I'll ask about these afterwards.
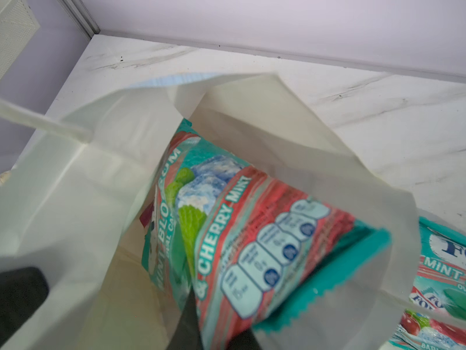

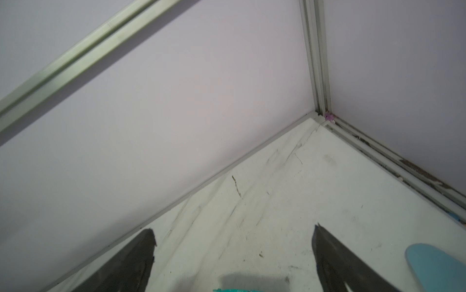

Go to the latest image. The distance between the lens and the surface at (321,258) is 8.7 cm.
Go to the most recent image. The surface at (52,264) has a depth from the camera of 51.7 cm.
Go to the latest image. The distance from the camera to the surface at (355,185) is 32.9 cm.
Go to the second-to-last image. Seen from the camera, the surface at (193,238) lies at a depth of 7.6 cm.
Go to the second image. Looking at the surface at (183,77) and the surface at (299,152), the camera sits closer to the surface at (183,77).
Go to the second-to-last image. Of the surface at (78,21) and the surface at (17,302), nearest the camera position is the surface at (17,302).
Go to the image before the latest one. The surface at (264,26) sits 39.4 cm from the camera.
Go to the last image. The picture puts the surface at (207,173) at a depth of 52.0 cm.
